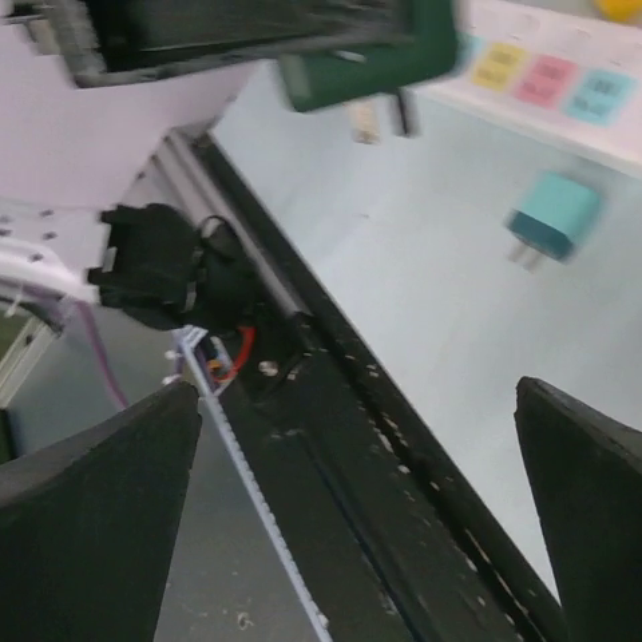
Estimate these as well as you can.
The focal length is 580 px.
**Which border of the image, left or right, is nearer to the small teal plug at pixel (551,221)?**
Right

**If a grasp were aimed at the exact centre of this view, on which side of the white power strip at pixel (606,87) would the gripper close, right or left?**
Left

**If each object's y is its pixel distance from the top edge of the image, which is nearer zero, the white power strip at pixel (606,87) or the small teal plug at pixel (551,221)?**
The white power strip

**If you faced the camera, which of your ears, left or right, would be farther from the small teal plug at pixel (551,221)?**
Right

